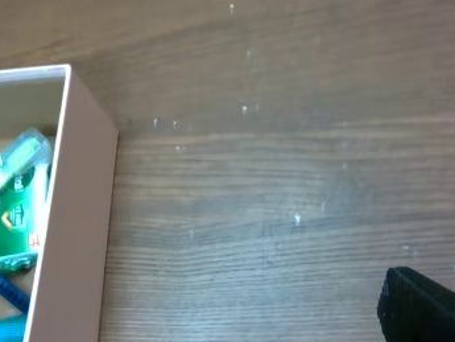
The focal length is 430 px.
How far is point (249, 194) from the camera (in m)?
0.326
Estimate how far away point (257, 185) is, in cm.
32.7
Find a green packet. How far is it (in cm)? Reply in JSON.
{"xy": [13, 239], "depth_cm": 32.0}
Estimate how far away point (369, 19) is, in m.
0.368
